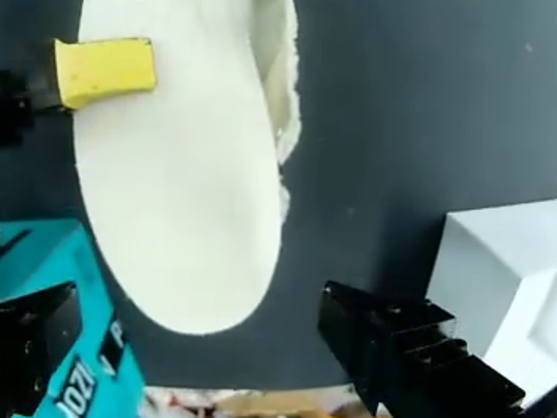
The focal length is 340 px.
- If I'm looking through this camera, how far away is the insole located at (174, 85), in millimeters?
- 121 millimeters
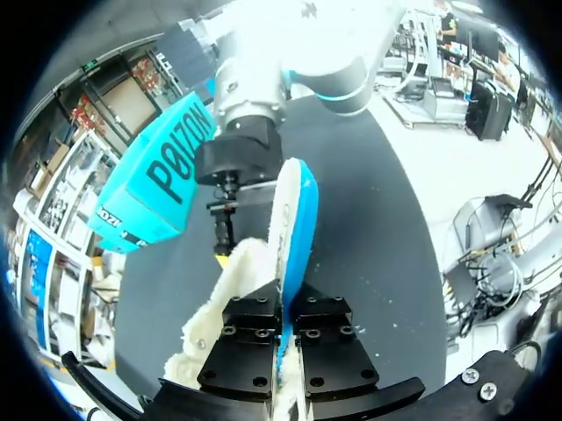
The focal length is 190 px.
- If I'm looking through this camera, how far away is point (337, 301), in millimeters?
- 84 millimeters
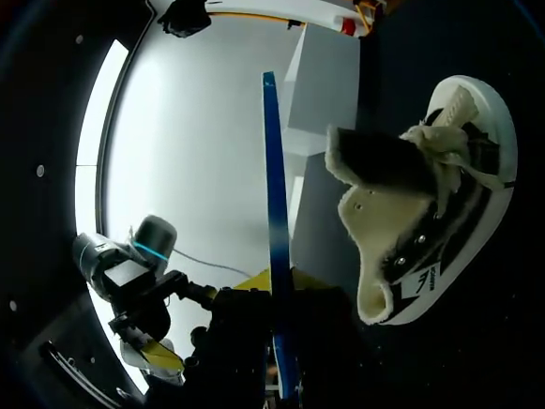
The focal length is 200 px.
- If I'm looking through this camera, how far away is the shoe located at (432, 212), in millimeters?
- 87 millimeters
